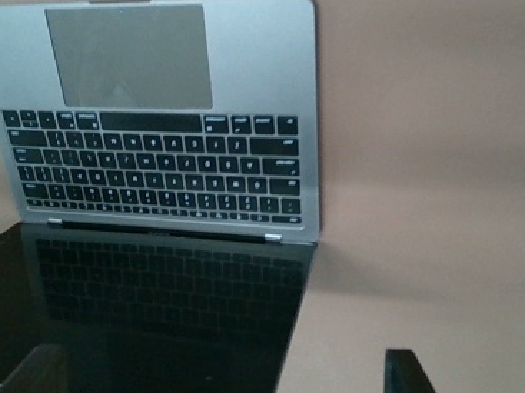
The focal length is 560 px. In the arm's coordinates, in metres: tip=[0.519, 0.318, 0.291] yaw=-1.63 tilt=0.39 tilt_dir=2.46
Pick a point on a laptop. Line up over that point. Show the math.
Laptop: at (156, 119)
Spot straight below the gripper: (336, 81)
Gap right in the picture ~ -0.148 m
Gap up in the picture ~ -0.038 m
Picture right, in the arm's axes = (cos(yaw), sin(yaw)) = (cos(-1.63), sin(-1.63)) = (-0.059, -0.998)
Picture up, in the arm's axes = (-sin(yaw), cos(yaw)) = (0.998, -0.059)
Move = gap right * picture right + gap up * picture up = -0.148 * (-0.059, -0.998) + (-0.038) * (0.998, -0.059) = (-0.029, 0.150) m
Goal = tip + move = (0.519, 0.318) + (-0.029, 0.150) = (0.490, 0.468) m
Distance to move = sqrt((-0.029)**2 + 0.150**2) = 0.153 m
Lined up to begin with (within 0.02 m)? 0.153 >= 0.02, so no
